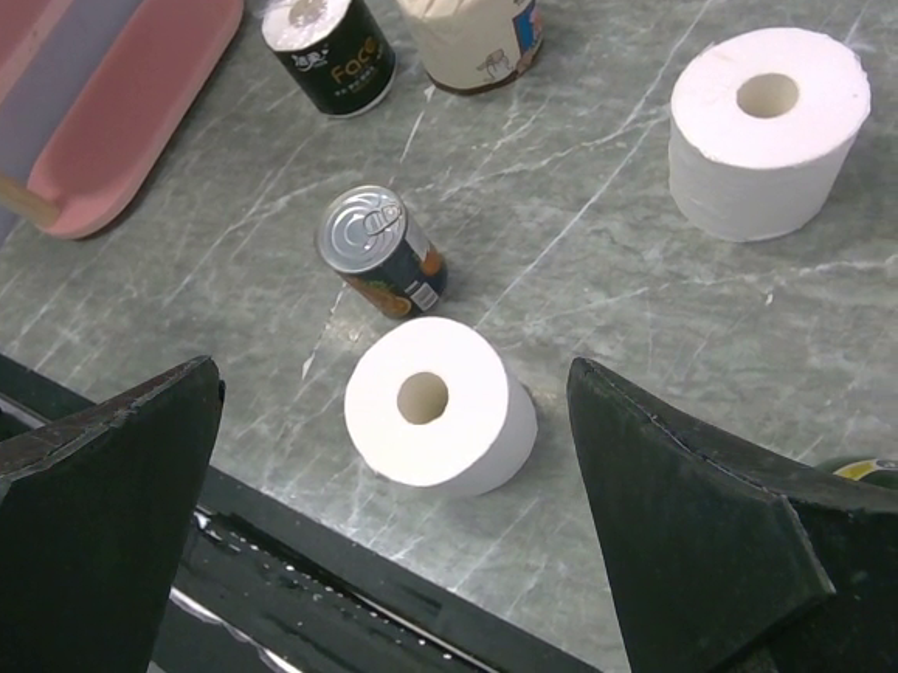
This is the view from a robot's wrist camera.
**Question:** Suppose someone nudged the white paper towel roll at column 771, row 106 closer to the gripper. In the camera's view, would it shift right or left?
**Answer:** Left.

**Question:** Would the white paper towel roll be on the right or left hand side of a person facing the camera head-on?
**Answer:** Left.

